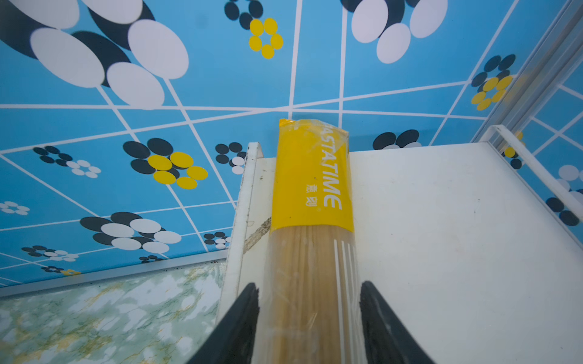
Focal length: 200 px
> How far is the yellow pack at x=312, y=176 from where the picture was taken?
18.7 cm
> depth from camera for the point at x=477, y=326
14.1 cm
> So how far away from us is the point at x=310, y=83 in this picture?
27.2 cm
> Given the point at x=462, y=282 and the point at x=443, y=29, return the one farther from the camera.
the point at x=443, y=29
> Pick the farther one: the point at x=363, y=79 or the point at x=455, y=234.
the point at x=363, y=79
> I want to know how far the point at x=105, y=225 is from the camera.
41.8 cm
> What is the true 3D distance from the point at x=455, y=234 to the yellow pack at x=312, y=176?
13.6 cm
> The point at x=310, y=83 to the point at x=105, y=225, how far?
49.3 cm
